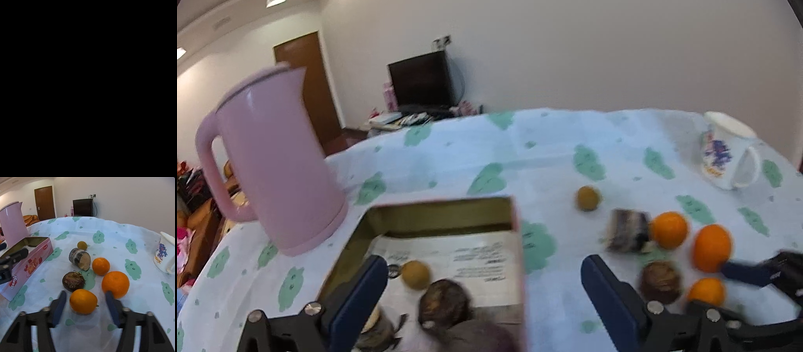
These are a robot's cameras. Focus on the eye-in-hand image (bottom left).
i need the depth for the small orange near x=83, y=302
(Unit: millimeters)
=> About 96 millimeters from the camera.
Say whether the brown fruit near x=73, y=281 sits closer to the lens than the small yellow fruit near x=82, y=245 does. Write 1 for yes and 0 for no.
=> 1
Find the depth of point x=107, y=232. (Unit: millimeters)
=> 299 millimeters.
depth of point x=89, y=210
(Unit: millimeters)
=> 1476 millimeters from the camera.
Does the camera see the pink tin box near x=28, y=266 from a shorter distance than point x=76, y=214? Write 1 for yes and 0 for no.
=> 1
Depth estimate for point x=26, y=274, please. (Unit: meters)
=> It's about 0.160 meters away.
